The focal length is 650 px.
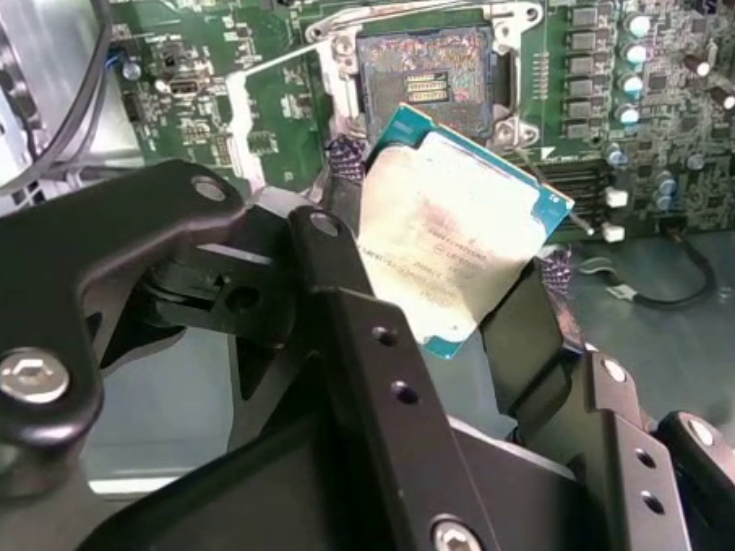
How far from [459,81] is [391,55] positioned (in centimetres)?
3.3

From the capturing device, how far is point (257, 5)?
0.280 m

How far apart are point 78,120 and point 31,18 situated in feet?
0.264

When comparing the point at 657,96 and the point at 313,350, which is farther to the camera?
the point at 657,96

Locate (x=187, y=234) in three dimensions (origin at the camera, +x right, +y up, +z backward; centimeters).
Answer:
(-2.7, 0.6, -9.7)

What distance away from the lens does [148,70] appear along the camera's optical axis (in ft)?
0.979

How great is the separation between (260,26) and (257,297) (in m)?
0.210

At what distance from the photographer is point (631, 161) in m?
0.310

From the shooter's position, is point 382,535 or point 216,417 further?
point 216,417

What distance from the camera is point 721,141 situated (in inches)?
11.88

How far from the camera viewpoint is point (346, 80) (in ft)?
0.950

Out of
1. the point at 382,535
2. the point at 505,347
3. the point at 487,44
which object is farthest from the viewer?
the point at 487,44

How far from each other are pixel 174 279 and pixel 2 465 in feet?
0.152

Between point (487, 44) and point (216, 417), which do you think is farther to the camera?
point (487, 44)

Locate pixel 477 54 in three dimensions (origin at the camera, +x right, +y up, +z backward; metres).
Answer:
(0.049, 0.098, -0.283)

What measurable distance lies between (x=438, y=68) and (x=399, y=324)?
0.734 ft

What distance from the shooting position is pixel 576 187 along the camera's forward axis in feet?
1.041

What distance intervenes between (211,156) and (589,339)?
0.656ft

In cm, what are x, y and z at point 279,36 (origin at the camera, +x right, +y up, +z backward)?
(-3.9, 10.6, -28.6)

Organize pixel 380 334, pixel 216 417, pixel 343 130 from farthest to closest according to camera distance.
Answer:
pixel 343 130
pixel 216 417
pixel 380 334

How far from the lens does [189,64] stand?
0.296 metres

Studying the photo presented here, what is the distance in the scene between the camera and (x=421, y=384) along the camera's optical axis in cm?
8.0

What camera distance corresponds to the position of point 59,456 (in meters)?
0.061
